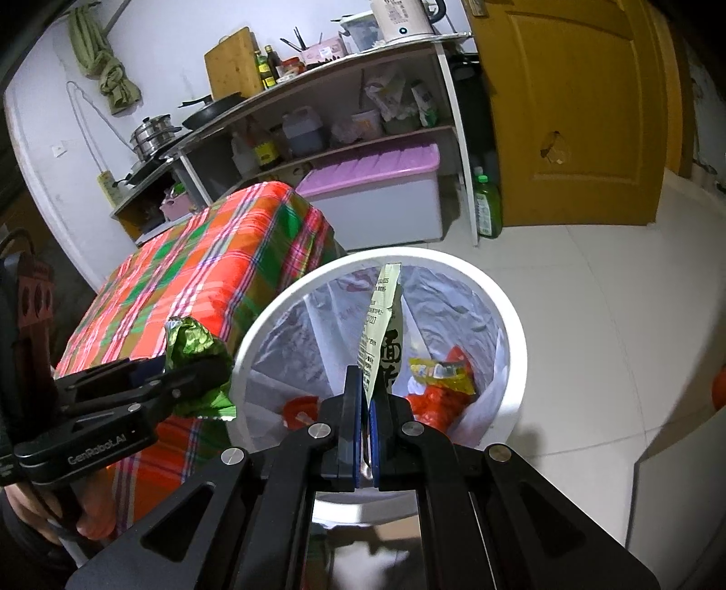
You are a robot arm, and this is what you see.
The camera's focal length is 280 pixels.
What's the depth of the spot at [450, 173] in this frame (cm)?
about 115.5 cm

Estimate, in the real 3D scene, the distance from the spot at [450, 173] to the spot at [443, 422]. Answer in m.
about 1.208 m

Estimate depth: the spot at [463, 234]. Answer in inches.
about 39.6 in

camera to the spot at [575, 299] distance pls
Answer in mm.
about 657 mm

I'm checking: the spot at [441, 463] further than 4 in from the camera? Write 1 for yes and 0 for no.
0

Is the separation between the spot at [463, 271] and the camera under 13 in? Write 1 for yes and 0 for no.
1

